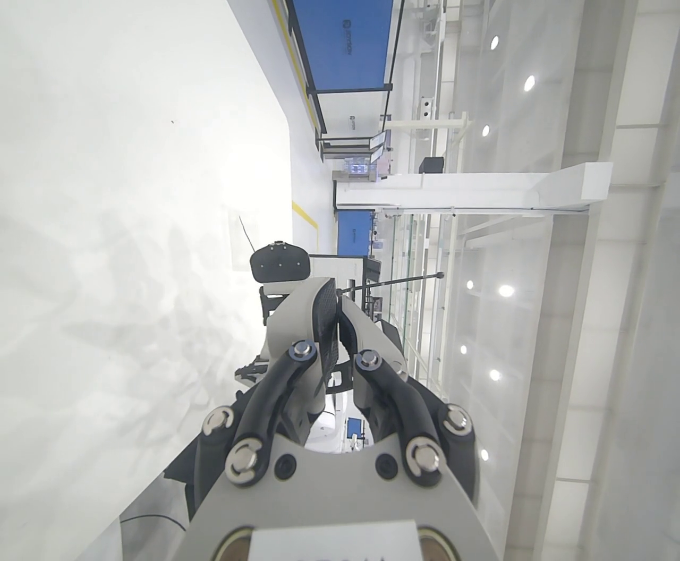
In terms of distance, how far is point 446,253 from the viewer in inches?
194.60

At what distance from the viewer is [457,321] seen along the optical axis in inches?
185.58

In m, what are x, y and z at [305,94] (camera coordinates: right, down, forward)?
(-0.348, -2.215, 2.579)

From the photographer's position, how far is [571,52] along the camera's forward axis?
232.4 centimetres

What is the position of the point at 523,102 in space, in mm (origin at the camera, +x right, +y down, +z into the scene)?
(2389, -2509, 3004)

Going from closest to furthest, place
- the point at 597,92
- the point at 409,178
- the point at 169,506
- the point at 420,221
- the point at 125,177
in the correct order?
the point at 125,177
the point at 169,506
the point at 597,92
the point at 409,178
the point at 420,221

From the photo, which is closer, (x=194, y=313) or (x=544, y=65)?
(x=194, y=313)

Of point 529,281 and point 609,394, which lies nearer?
point 609,394

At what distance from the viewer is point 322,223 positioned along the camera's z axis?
11.445 feet

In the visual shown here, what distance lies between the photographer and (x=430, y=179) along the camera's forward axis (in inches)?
143.76

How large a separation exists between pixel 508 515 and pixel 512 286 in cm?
342.0

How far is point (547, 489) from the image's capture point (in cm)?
276.4

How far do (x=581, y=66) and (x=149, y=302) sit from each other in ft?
13.488

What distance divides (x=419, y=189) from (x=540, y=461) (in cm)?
412.5

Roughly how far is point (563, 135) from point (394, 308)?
12.064ft

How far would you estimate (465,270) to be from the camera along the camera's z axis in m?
4.559

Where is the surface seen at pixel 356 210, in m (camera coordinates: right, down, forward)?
(0.346, -1.584, 4.331)

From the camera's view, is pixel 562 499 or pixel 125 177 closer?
pixel 125 177

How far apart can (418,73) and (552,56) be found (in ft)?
6.463

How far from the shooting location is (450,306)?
4.930 m

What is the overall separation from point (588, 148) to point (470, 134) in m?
2.017

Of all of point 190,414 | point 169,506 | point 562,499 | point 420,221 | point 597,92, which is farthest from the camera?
point 420,221

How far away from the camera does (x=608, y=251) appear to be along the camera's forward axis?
2209 mm
